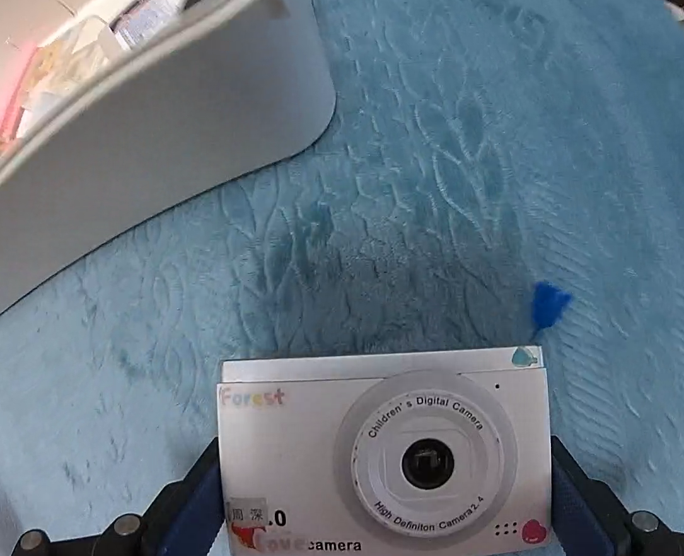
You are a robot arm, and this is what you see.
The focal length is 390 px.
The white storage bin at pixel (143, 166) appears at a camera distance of 12.2cm.
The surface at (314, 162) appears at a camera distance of 14.6cm.
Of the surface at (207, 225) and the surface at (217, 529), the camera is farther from the surface at (207, 225).
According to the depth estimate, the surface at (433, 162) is 13.5cm from the camera.
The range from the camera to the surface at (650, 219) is 11.3cm.
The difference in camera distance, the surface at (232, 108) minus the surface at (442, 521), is 3.1cm.
